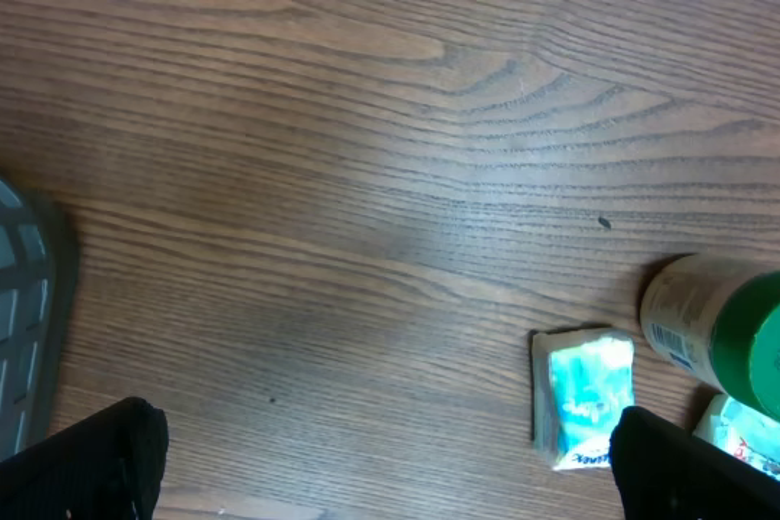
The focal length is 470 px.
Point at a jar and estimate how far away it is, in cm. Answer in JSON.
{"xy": [741, 318], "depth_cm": 20.0}
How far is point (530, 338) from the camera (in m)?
0.28
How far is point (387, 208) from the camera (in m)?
0.26
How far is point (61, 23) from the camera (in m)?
0.24
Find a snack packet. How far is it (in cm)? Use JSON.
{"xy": [581, 358], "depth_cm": 24.9}
